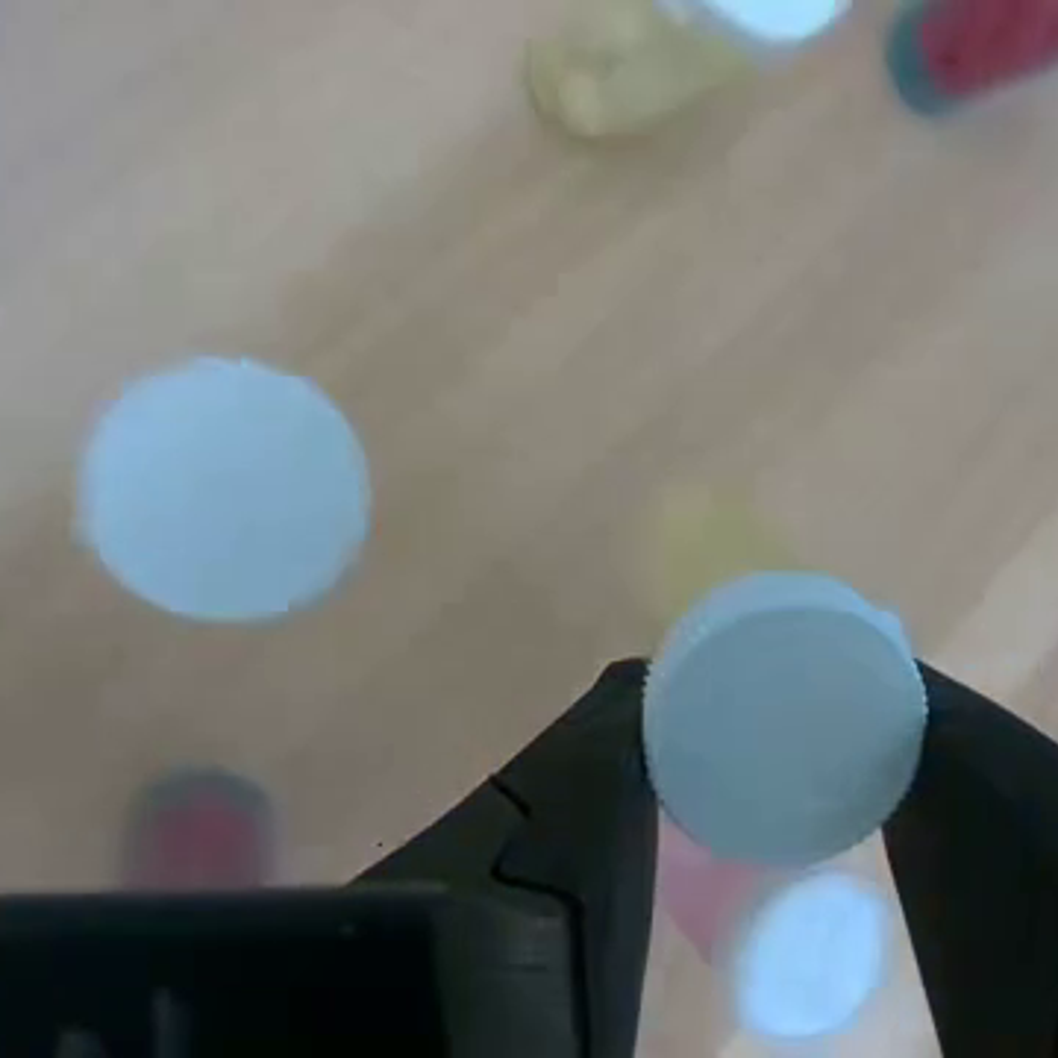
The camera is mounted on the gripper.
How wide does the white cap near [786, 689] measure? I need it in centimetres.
2.6

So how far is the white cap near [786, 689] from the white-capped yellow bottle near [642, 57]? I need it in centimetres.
12.3

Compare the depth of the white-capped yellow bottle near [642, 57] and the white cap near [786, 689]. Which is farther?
white-capped yellow bottle

